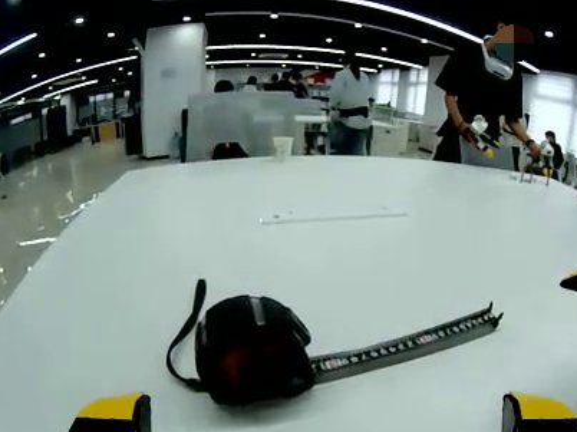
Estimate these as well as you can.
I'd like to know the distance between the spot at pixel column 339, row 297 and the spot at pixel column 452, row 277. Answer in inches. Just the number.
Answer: 7.0
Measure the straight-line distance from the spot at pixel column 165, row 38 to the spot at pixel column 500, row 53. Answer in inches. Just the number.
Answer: 193.4
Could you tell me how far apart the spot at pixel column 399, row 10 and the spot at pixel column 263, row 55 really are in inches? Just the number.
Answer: 113.5
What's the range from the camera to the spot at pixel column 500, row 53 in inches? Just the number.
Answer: 44.2
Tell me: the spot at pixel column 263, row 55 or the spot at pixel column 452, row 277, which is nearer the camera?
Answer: spot at pixel column 452, row 277
